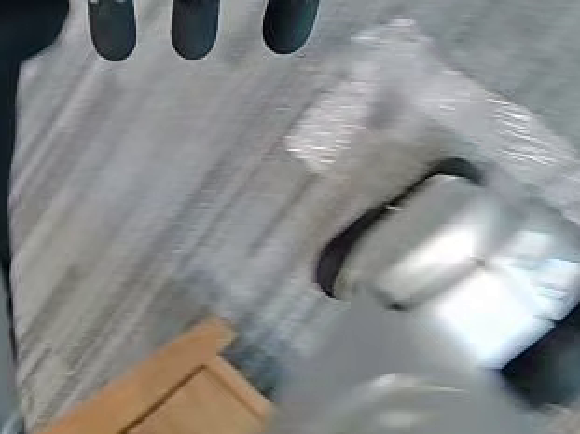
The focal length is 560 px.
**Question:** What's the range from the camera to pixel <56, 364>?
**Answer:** 28.4 in

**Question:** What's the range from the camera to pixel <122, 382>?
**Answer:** 19.1 in

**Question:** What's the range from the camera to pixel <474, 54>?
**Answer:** 24.7 in

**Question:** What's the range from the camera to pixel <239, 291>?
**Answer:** 27.1 in

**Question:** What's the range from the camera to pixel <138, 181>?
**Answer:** 26.5 in

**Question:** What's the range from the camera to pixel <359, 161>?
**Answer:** 25.7 in

